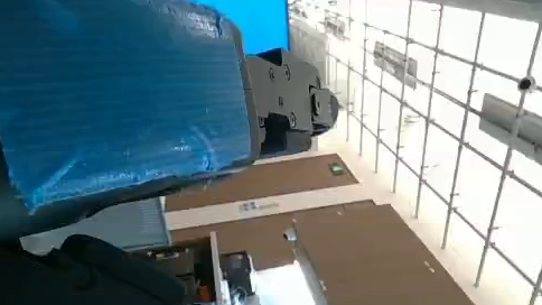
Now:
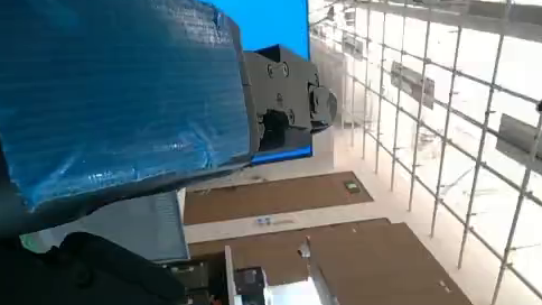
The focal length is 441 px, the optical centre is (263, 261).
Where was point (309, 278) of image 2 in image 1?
[295, 262]
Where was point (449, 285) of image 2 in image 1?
[434, 265]
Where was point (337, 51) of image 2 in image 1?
[319, 31]
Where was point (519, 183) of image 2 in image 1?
[501, 162]
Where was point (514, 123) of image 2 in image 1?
[496, 102]
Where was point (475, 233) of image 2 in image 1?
[458, 213]
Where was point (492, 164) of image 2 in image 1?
[474, 144]
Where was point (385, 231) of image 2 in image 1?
[371, 213]
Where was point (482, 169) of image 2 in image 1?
[465, 149]
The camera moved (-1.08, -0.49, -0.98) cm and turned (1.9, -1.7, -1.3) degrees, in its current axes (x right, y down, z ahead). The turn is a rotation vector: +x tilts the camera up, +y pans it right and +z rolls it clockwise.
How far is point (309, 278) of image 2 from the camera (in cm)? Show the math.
In image 1: (295, 262)
Lens distortion: small
Without the rotation = (295, 262) rotated by (-1.9, 1.7, 1.3) degrees = (308, 278)
Disparity in x = 308 - 309 = -1 px, too small to triangulate
Depth by eye ≈ 345.1 cm
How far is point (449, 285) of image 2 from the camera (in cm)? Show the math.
In image 1: (434, 265)
Lens distortion: small
Without the rotation = (434, 265) rotated by (-1.9, 1.7, 1.3) degrees = (449, 284)
Disparity in y = 284 - 285 = -1 px, too small to triangulate
Depth by eye ≈ 318.2 cm
